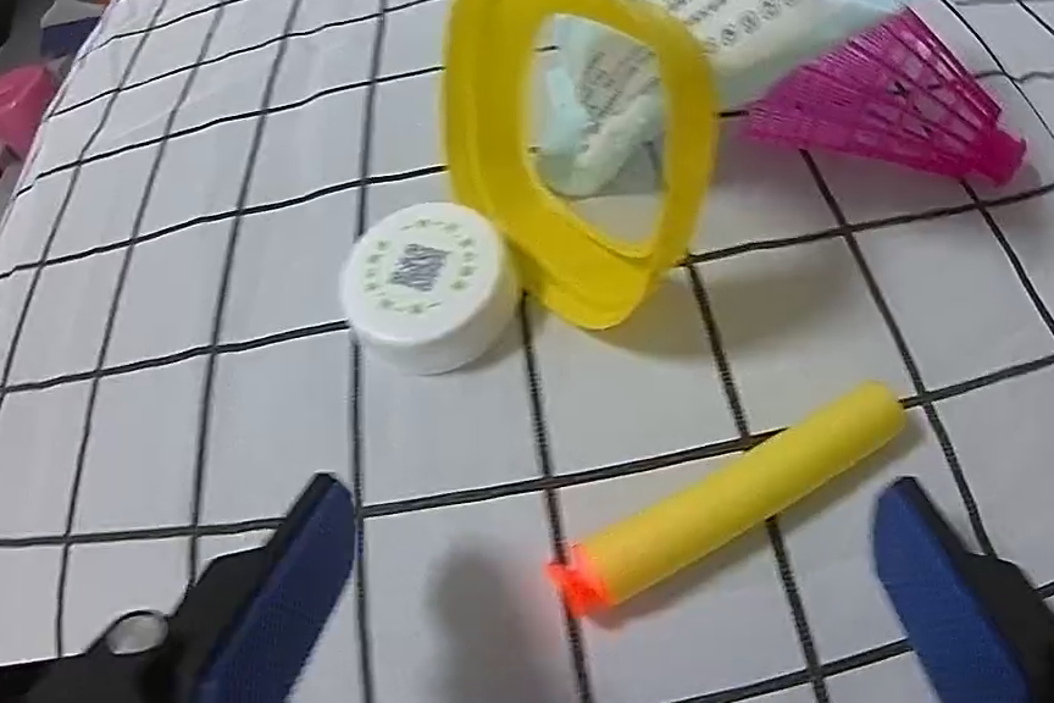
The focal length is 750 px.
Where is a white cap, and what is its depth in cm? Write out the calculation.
Pixel: (432, 288)
Edges: (351, 328), (509, 250)
Size in the image = √((509 - 351)² + (328 - 250)²) = 176 px
Real size ≈ 3.7 cm
Depth = focal length × real size / size in the image = 750 × 3.7 / 176 = 15.8 cm
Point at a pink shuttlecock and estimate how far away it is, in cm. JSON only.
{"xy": [887, 90], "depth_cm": 17.6}
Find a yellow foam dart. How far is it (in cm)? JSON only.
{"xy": [734, 499], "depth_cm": 12.3}
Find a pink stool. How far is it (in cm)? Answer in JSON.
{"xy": [15, 103], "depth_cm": 131.9}
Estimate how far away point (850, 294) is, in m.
0.160
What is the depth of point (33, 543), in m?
0.130
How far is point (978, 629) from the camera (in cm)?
7.4
